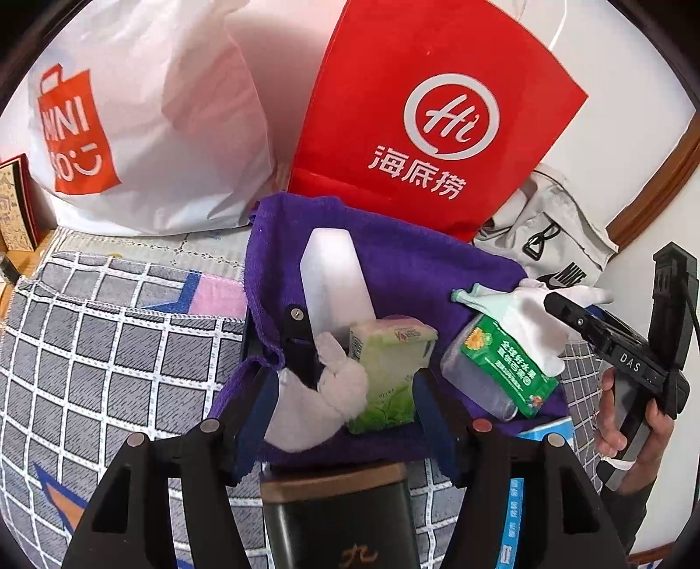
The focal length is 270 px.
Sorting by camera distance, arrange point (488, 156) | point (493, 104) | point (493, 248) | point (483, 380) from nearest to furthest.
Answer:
point (493, 104)
point (488, 156)
point (483, 380)
point (493, 248)

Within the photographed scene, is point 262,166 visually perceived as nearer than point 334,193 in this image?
Yes

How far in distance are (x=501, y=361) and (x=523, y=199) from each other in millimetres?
208

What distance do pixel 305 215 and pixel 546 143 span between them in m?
0.25

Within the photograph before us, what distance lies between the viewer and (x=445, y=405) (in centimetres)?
8.5

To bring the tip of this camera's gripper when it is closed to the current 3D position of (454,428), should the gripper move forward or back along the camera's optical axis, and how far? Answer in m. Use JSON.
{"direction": "back", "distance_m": 0.058}

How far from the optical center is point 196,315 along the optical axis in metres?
0.18

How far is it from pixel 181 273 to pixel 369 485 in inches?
7.96

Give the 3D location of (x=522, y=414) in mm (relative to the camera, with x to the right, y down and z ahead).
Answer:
(188, 117, 223)

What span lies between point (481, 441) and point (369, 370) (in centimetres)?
8.9

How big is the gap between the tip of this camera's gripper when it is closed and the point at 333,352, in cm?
1.6

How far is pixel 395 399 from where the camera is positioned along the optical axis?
165 millimetres

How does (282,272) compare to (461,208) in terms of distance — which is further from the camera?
(461,208)

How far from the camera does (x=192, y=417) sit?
0.479 feet

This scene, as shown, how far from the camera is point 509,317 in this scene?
232mm

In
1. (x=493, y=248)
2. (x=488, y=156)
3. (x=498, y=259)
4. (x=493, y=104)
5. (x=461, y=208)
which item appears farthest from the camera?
(x=493, y=248)

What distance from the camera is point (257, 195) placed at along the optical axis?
0.22 metres

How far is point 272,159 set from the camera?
8.86 inches

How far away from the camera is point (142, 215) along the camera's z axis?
0.506ft

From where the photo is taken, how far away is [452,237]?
280mm

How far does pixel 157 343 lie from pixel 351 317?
142mm

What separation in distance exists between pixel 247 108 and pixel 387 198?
156 mm

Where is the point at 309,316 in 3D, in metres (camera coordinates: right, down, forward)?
(-0.027, 0.009, 0.205)

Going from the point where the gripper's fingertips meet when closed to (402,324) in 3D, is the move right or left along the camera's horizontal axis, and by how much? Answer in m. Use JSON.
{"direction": "right", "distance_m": 0.034}

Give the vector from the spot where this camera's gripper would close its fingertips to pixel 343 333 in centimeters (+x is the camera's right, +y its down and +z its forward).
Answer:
(-0.1, -1.7, 3.3)

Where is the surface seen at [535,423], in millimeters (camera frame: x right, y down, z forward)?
(184, 115, 195)

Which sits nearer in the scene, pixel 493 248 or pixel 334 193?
pixel 334 193
